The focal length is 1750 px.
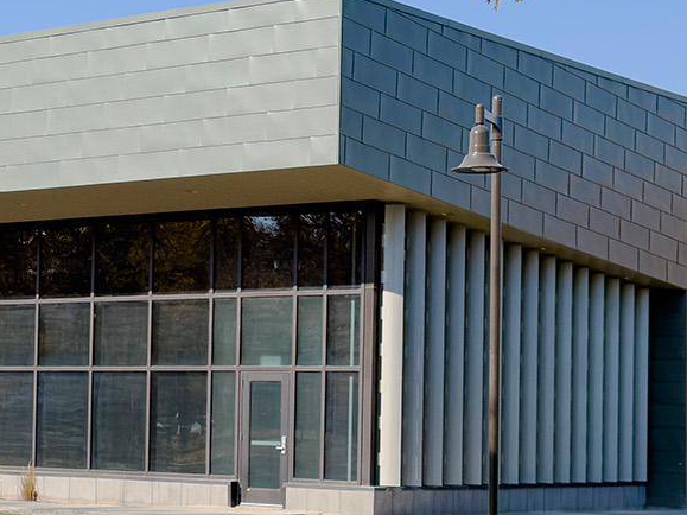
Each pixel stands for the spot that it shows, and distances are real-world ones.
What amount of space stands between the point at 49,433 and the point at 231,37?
9429 mm

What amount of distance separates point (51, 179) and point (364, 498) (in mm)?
7193

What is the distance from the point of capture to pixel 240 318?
98.2ft

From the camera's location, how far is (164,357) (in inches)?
1214

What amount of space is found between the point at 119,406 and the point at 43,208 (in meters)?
3.82

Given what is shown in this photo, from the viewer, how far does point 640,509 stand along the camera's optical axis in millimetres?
34383

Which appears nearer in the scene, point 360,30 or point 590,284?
point 360,30

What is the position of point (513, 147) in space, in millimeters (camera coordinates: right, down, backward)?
(2729, -1806, -29312)

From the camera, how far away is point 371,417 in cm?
2838

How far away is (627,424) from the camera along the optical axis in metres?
34.2

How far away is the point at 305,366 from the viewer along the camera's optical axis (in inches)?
1147

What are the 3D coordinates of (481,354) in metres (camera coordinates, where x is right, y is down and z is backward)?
(2.26, 1.61, -30.12)

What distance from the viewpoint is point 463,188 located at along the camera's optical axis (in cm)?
2821

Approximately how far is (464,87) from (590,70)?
4171 mm

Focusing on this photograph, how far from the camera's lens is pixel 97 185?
1108 inches

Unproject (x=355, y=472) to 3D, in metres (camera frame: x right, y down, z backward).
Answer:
(0.16, 3.43, -28.43)

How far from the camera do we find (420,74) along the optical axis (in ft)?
89.9

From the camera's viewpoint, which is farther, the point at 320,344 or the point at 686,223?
the point at 686,223

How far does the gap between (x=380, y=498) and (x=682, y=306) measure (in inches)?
377

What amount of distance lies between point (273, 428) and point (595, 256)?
6635 millimetres
